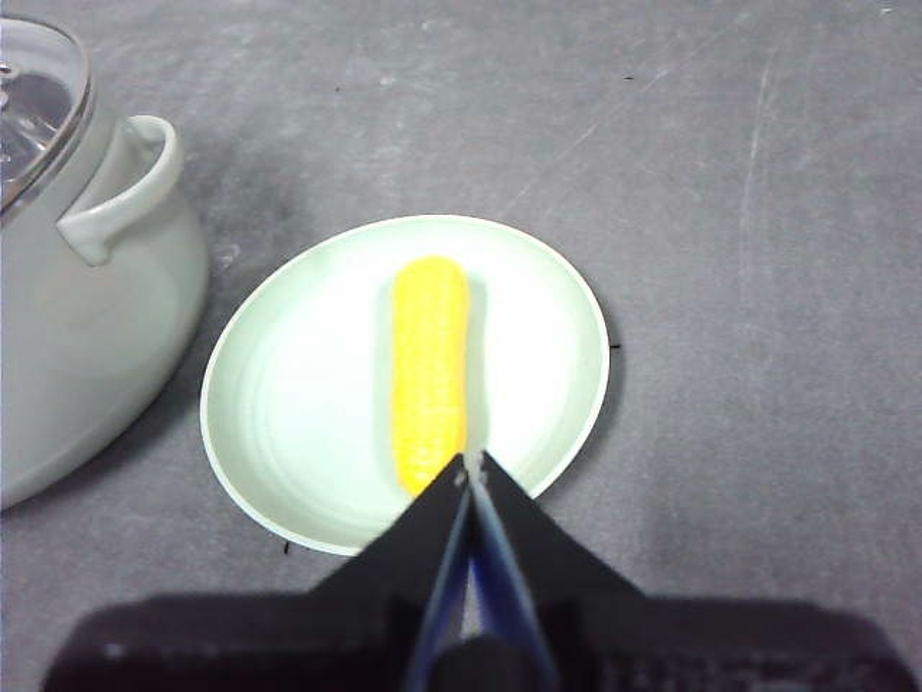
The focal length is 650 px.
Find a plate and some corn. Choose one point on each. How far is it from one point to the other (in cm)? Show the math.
Plate: pixel (296, 392), depth ≈ 34.1 cm
Corn: pixel (430, 294), depth ≈ 32.5 cm
Difference in the image plane ≈ 8.7 cm
Depth difference = 34.1 - 32.5 = 1.6 cm
Straight-line distance = √(difference in the image plane² + depth difference²) = √(8.7² + 1.6²) = 8.8 cm
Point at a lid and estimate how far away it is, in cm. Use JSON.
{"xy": [43, 64], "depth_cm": 33.3}
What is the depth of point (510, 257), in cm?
36.4
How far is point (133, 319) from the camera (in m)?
0.304
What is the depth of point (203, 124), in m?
0.519
